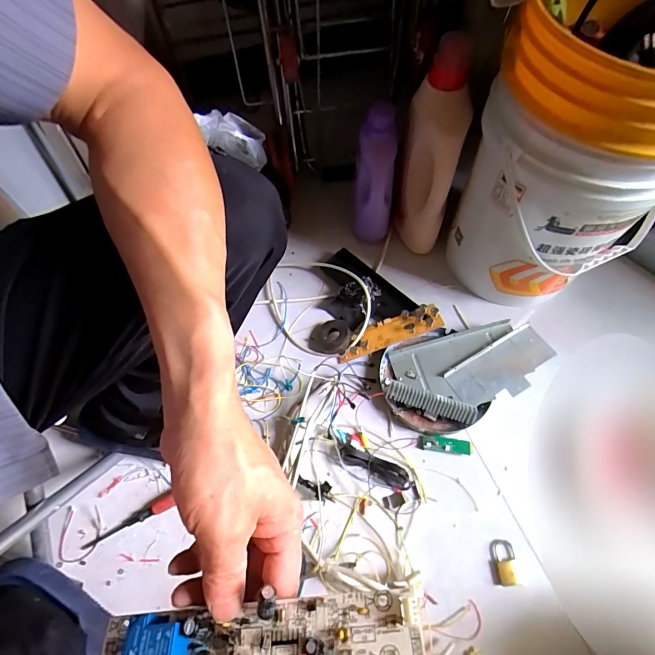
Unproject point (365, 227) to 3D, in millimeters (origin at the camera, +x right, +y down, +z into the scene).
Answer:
(84, -224, 867)

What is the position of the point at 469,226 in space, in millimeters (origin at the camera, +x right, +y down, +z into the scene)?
(267, -190, 731)

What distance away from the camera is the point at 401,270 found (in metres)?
0.88

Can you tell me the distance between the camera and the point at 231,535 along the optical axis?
0.21 metres

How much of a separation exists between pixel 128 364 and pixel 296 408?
36.6 centimetres

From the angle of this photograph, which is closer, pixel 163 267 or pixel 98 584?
pixel 163 267

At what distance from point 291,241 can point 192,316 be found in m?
0.67

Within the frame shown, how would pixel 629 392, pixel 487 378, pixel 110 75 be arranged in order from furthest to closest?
pixel 629 392 → pixel 487 378 → pixel 110 75

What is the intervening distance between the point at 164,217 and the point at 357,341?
0.53m

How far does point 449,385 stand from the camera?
2.297 ft

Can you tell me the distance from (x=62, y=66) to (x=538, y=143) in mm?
533

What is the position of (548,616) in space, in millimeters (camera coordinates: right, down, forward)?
(315, 413, 555)

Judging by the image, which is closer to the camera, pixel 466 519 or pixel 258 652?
pixel 258 652

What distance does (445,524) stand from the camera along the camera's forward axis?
0.62 m

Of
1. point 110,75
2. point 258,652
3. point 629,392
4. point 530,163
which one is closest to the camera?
point 258,652

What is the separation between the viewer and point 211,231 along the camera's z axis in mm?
267

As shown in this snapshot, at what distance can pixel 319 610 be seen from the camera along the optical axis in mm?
220

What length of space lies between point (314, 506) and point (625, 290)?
805 mm

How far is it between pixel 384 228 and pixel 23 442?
726 millimetres

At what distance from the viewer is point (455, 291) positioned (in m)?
0.83

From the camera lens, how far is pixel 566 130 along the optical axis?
0.48 meters

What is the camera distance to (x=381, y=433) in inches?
26.95

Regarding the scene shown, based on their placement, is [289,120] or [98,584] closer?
[98,584]
